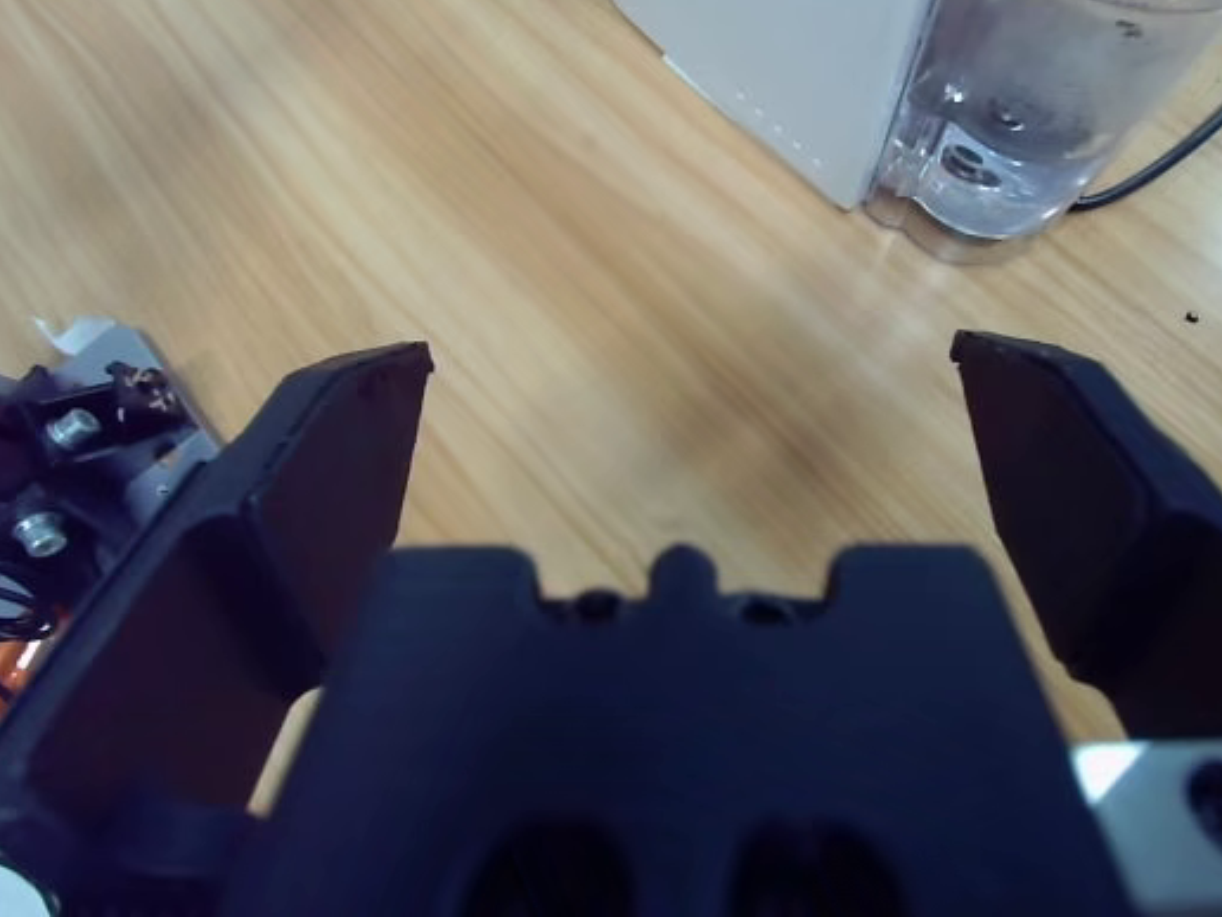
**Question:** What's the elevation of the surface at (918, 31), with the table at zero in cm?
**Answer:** 10.7 centimetres

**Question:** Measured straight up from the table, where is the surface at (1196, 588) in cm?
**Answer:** 20.5 centimetres

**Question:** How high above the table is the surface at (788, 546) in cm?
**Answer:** 0.0 centimetres

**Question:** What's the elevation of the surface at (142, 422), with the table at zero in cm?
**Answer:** 2.3 centimetres

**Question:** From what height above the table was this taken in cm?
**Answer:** 28.5 centimetres

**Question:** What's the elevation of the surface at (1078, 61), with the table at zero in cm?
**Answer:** 12.4 centimetres

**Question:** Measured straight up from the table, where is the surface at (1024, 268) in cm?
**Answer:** 0.0 centimetres

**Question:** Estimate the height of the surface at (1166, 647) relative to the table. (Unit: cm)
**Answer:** 19.8 centimetres

